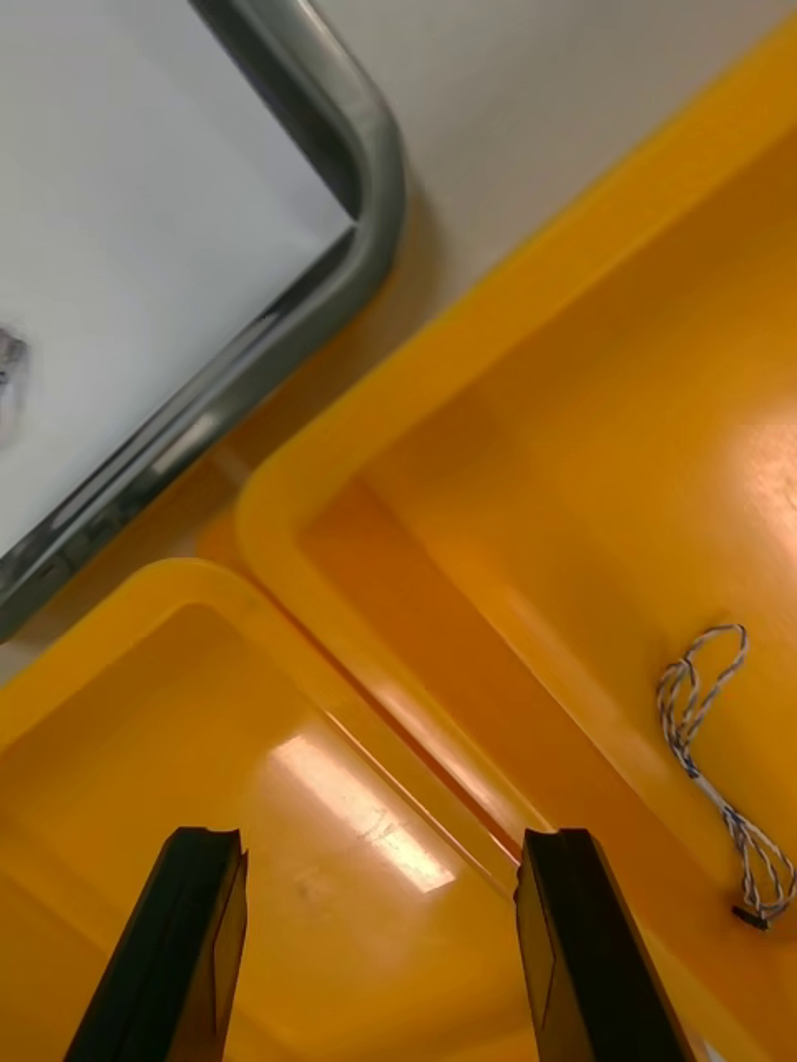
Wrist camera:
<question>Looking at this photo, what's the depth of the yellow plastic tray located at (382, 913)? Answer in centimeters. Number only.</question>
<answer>32.6</answer>
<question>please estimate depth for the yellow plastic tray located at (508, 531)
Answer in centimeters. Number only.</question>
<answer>23.8</answer>
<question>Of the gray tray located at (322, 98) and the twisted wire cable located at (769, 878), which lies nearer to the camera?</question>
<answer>gray tray</answer>
